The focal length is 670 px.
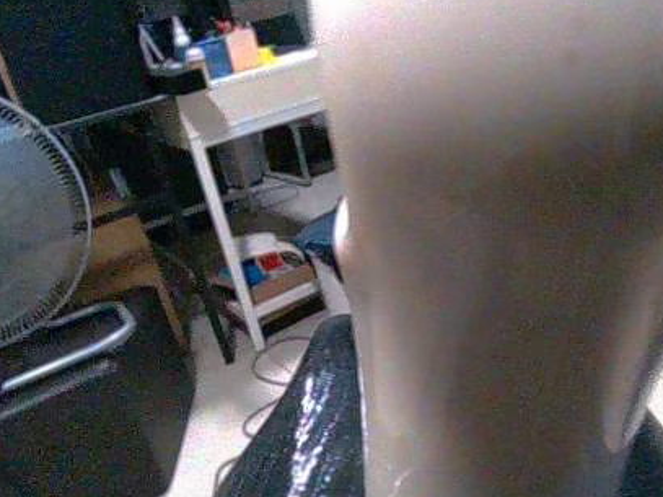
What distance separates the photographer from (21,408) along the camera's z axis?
103.1 centimetres

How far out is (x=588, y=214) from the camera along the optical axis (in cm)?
4.5

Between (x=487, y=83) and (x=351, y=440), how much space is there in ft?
0.11

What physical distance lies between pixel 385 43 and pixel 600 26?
1.5 centimetres

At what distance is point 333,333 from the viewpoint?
74 millimetres

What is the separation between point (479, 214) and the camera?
1.81 inches

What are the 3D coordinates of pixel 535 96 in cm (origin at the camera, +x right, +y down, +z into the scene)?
(1.4, -1.0, 4.4)

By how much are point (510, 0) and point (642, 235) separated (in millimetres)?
19

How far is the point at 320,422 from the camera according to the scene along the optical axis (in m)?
0.06

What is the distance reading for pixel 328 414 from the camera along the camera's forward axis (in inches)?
2.37

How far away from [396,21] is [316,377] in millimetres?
34

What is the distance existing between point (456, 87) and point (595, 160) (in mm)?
11

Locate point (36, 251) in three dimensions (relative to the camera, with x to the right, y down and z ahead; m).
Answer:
(-0.469, 0.007, 1.103)

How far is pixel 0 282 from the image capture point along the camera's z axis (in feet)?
3.58

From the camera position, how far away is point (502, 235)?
0.05 m

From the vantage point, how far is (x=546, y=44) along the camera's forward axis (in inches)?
1.72

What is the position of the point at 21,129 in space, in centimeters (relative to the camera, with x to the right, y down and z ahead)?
(-47.7, -18.2, 108.3)
